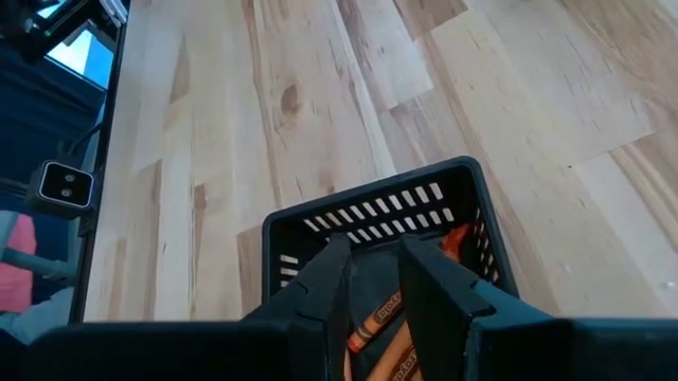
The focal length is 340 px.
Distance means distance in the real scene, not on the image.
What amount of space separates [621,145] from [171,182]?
34.3 centimetres

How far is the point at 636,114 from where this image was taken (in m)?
0.173

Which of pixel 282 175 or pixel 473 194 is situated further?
pixel 282 175

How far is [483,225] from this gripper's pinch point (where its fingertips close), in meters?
0.057

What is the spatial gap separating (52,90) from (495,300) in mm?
2681

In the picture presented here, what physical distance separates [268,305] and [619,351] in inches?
1.99

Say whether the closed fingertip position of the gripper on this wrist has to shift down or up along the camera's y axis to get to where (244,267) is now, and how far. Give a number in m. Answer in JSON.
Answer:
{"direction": "down", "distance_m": 0.038}

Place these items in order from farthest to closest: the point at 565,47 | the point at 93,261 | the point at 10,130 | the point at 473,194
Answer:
1. the point at 10,130
2. the point at 93,261
3. the point at 565,47
4. the point at 473,194

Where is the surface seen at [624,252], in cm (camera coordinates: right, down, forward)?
(12.7, 2.8, 15.5)

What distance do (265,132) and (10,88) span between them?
2371 mm

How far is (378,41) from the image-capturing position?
27.2 cm

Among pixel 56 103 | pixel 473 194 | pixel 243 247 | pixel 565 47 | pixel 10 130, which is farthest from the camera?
pixel 56 103

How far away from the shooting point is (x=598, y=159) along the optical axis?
0.174m

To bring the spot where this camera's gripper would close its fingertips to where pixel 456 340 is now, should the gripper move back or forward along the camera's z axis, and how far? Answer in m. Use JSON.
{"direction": "back", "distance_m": 0.045}

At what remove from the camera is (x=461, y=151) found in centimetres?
20.8

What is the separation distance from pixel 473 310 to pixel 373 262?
0.475 feet

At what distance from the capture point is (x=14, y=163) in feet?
5.826

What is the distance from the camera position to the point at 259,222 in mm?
260

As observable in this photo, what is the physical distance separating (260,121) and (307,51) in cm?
7.6

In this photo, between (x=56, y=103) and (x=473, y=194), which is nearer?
(x=473, y=194)

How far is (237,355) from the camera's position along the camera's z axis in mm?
35

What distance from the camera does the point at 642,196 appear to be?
0.525 feet

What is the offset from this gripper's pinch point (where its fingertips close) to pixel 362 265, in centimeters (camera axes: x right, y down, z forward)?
(0.0, 2.6, 9.8)

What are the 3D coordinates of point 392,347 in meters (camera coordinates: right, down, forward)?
(0.024, 0.080, 0.175)

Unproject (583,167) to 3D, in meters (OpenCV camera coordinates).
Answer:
(0.122, -0.012, 0.175)

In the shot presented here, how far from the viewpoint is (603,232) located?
0.531ft

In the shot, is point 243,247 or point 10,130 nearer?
point 243,247
